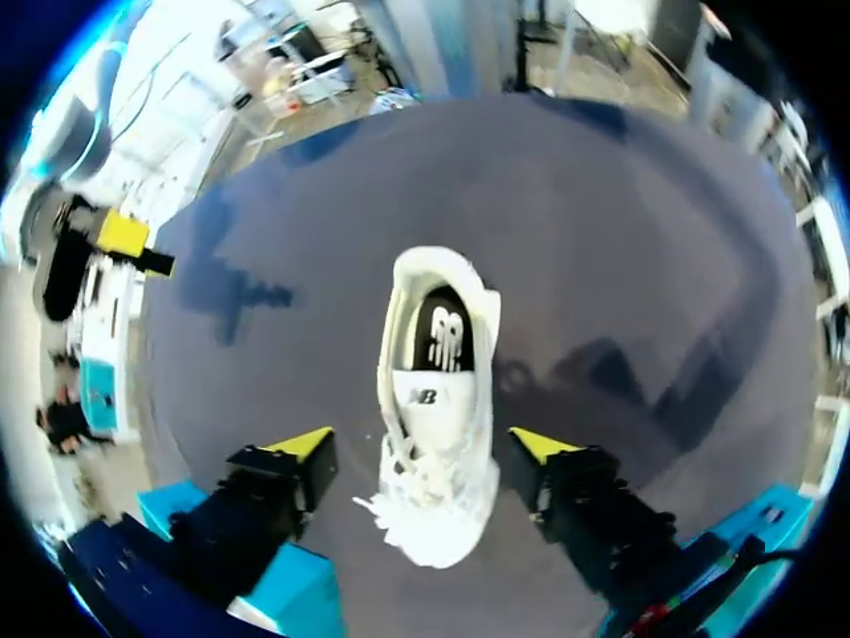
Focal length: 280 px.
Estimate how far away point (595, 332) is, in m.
0.240
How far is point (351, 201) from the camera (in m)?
0.326
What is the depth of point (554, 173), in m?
0.269
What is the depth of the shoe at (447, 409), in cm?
18.7
